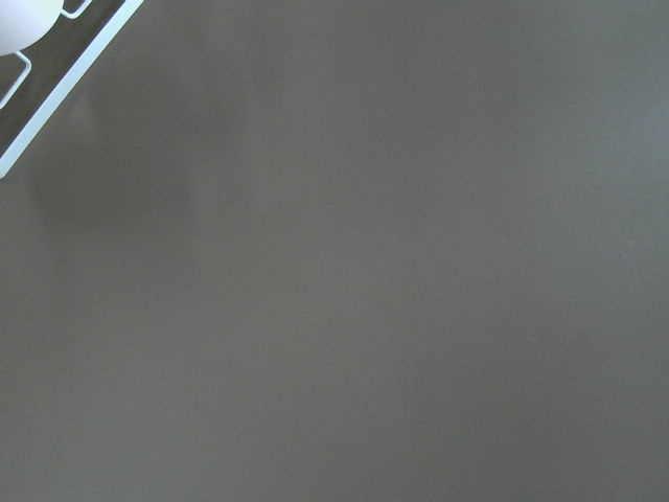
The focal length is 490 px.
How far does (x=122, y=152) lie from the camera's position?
14.34 inches

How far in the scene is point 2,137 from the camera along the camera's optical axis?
363mm

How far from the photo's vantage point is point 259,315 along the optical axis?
363 millimetres

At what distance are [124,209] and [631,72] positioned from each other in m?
0.395

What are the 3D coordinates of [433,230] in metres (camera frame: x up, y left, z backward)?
(0.017, -0.073, -0.363)

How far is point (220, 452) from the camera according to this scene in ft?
1.184

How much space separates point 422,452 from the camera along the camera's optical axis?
361 millimetres

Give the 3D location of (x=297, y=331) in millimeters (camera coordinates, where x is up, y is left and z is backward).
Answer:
(-57, 28, -362)

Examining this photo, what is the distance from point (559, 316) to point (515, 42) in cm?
20.8

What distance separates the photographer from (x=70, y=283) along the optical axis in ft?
1.191

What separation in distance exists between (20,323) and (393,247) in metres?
0.285

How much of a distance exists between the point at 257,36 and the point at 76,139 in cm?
15.6

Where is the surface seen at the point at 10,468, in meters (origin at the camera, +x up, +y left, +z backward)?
(-0.160, 0.242, -0.361)

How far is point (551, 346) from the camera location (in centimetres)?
36.2

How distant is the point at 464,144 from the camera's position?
36.4 cm

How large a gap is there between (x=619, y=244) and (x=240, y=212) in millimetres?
284

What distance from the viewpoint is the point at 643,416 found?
1.188 ft

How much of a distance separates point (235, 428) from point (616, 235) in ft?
1.044
